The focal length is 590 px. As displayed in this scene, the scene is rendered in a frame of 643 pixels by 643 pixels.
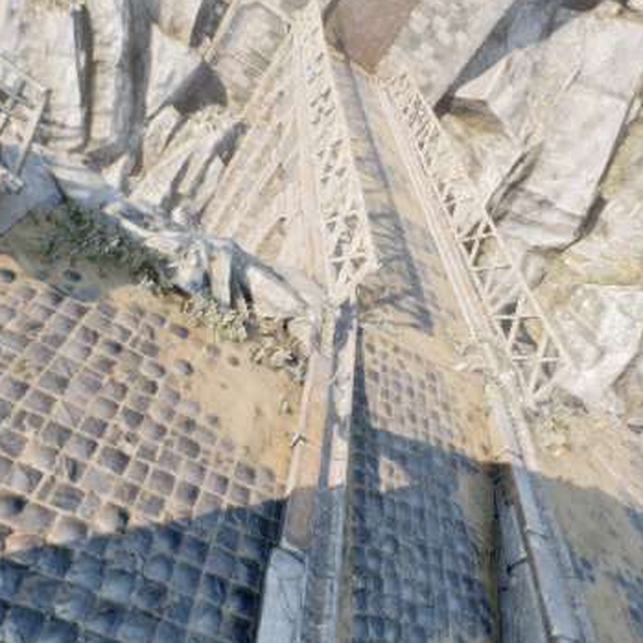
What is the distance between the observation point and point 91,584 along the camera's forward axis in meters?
4.57

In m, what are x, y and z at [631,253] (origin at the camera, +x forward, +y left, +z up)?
(24.31, -13.33, 2.92)

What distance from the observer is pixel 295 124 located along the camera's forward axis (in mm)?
16398

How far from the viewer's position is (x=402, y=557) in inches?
288

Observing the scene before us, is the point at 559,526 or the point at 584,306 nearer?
the point at 559,526

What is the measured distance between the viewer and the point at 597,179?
25003mm

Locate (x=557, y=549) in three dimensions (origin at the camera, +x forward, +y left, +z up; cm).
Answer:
(819, -337, -325)

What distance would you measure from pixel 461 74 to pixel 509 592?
23.2 metres

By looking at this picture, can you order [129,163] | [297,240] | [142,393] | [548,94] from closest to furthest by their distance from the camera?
1. [142,393]
2. [297,240]
3. [129,163]
4. [548,94]

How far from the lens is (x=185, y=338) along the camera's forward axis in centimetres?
703

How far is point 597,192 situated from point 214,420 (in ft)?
79.1

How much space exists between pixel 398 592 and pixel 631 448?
317 inches

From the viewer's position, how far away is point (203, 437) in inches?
242

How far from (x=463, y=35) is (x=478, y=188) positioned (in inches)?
247

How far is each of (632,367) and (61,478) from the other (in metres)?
22.9

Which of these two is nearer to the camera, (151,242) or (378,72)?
(151,242)

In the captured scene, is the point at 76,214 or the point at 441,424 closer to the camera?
the point at 76,214

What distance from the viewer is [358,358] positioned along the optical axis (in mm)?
8974

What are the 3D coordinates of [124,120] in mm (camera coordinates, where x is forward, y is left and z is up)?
(22504, 7256, 7494)

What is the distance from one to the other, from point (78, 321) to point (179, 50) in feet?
64.2

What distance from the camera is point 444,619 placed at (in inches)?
281

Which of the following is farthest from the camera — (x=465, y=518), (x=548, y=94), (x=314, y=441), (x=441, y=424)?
(x=548, y=94)

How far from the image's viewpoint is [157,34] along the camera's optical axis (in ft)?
73.6
